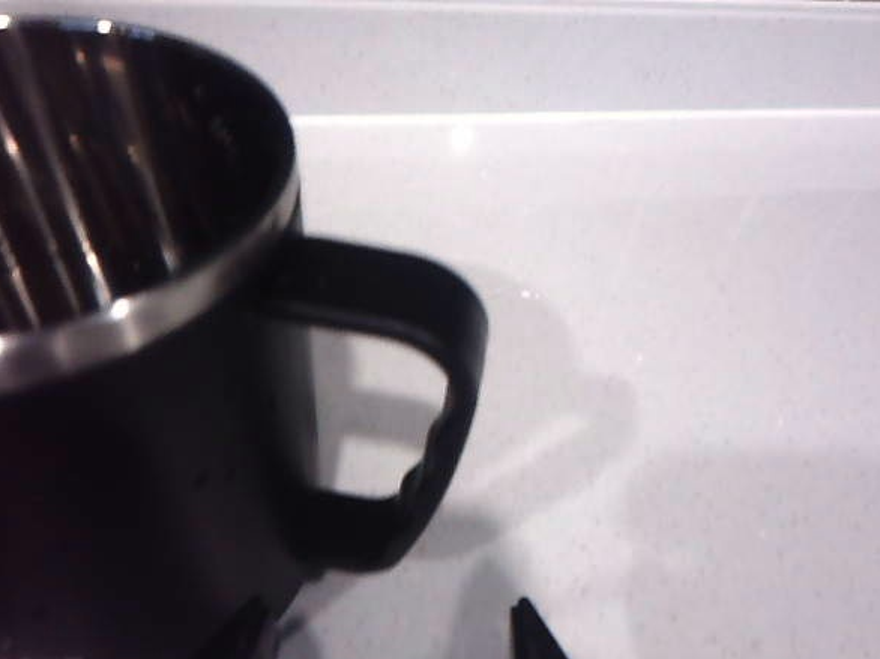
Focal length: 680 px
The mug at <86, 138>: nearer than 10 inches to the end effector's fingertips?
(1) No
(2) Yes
2
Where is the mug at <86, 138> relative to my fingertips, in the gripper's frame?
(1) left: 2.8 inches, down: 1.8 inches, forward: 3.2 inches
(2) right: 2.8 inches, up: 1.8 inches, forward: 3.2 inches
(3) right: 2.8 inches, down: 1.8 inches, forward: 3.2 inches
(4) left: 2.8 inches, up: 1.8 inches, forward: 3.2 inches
4
